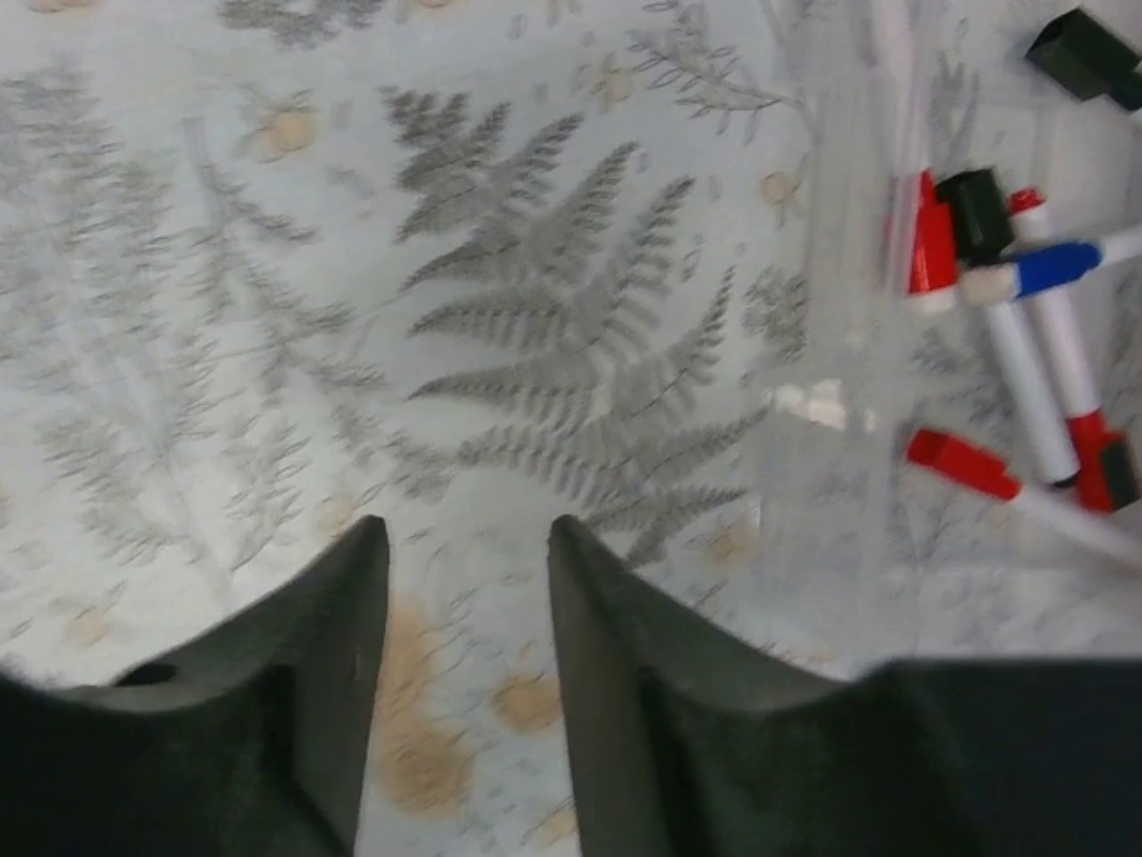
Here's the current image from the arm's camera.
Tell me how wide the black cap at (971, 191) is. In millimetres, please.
15 mm, roughly.

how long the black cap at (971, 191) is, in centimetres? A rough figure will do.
About 3 cm, I think.

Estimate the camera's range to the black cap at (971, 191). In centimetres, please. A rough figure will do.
The black cap at (971, 191) sits about 22 cm away.

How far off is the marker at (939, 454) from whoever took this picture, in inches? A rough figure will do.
Estimated at 9 in.

